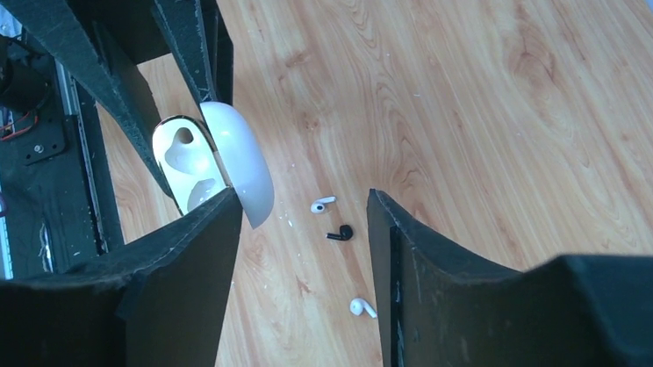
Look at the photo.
Question: Which direction, left or right, aligns the end effector with the white earbud @ x=359, y=305?
Answer: right

